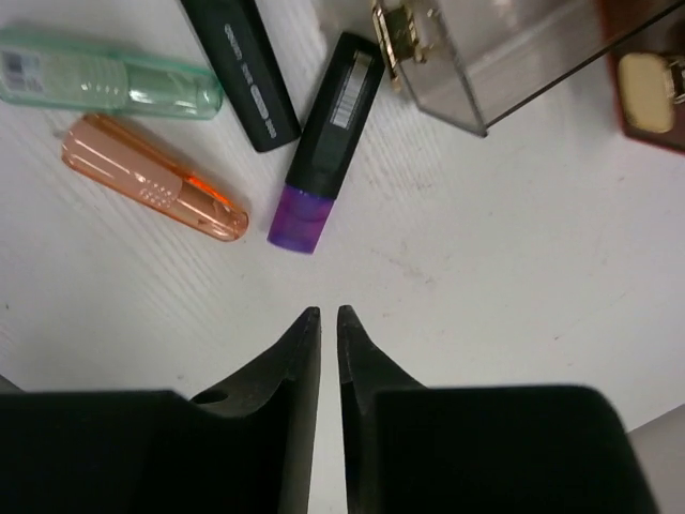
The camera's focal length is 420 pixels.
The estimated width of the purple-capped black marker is 0.025 m.
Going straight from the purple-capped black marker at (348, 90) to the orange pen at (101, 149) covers 0.110 m.
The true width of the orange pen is 0.024 m.
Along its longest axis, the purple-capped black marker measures 0.104 m.
